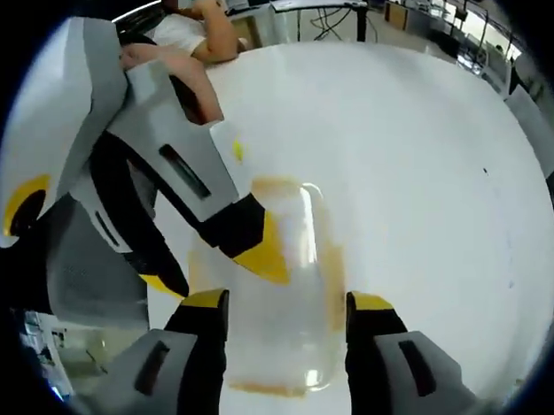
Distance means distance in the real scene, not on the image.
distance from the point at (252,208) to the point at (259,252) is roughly 21 mm
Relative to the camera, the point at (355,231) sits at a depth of 195 mm.
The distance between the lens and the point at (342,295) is 174 mm.
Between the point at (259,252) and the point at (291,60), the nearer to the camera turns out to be the point at (259,252).
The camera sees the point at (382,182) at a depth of 208 mm.
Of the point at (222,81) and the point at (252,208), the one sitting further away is the point at (222,81).
